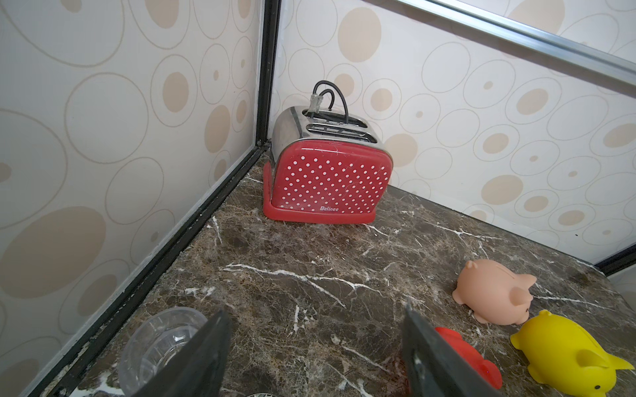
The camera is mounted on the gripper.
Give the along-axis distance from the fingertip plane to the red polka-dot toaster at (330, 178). ~345 millimeters
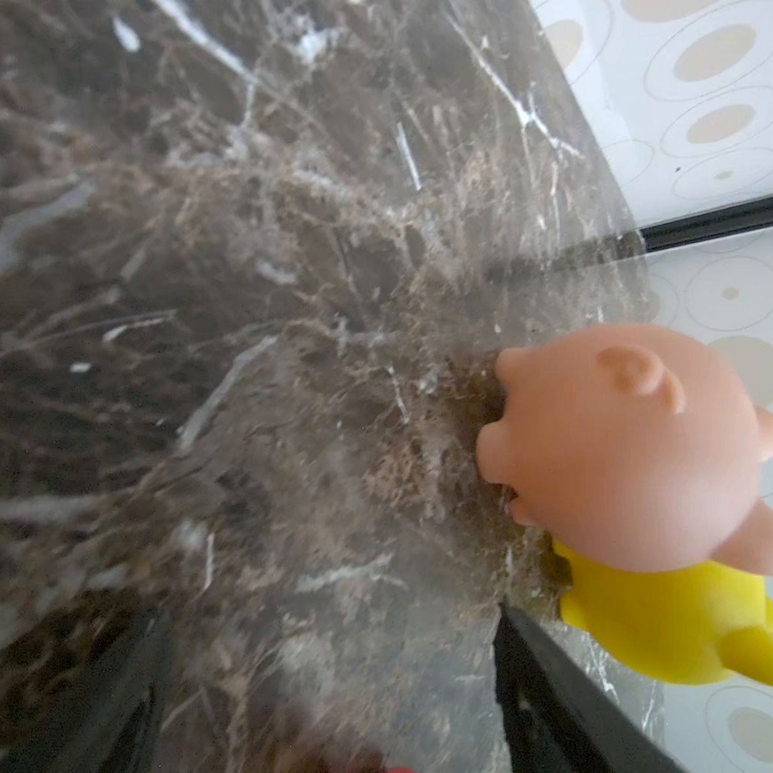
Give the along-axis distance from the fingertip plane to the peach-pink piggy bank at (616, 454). ~81 millimeters
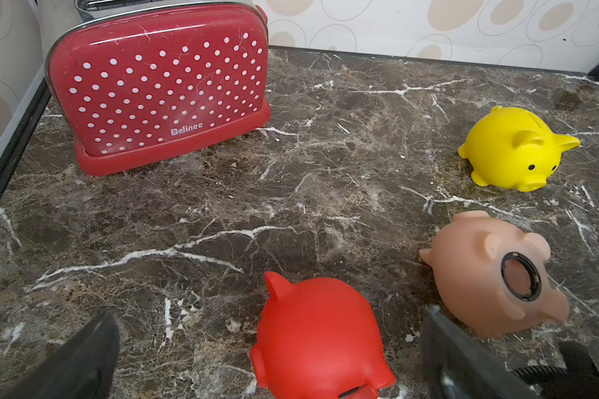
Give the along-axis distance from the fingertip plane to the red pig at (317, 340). ~97 millimeters
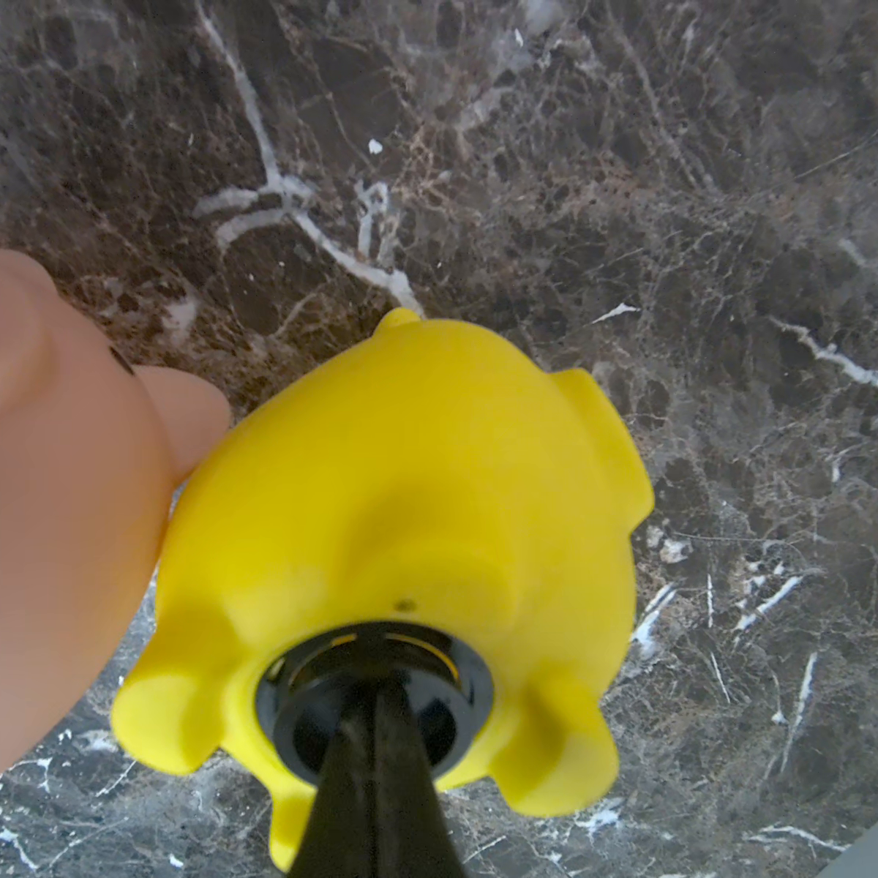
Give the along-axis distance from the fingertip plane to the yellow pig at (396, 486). ~8 millimeters
